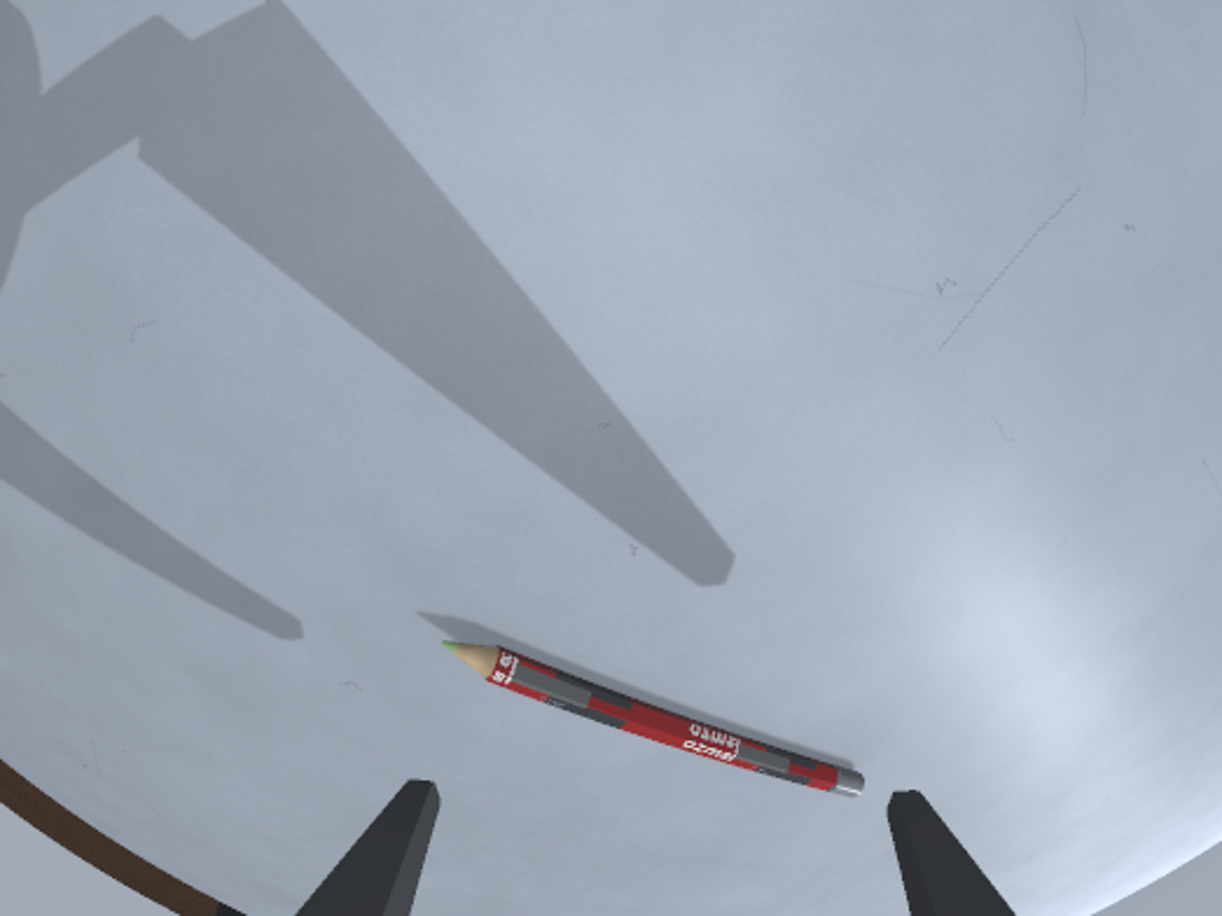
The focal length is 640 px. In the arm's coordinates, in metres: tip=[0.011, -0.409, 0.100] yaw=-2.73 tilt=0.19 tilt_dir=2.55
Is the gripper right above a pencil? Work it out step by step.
Pencil: at (650, 718)
Going straight down, the gripper lands at: (655, 720)
Gap right in the picture ≈ -0.001 m
Gap up in the picture ≈ 0.000 m
Picture right, in the arm's axes = (cos(yaw), sin(yaw)) = (cos(-2.73), sin(-2.73)) = (-0.916, -0.400)
Picture up, in the arm's axes = (-sin(yaw), cos(yaw)) = (0.400, -0.916)
Move = gap right × picture right + gap up × picture up = -0.001 × (-0.916, -0.400) + 0.000 × (0.400, -0.916) = (0.001, 0.000) m
New position = tip + move = (0.011, -0.409) + (0.001, 0.000) = (0.012, -0.409) m
Distance to move = √(0.001² + 0.000²) = 0.001 m
Lined up (within 0.02 m)? 0.001 < 0.02, so yes
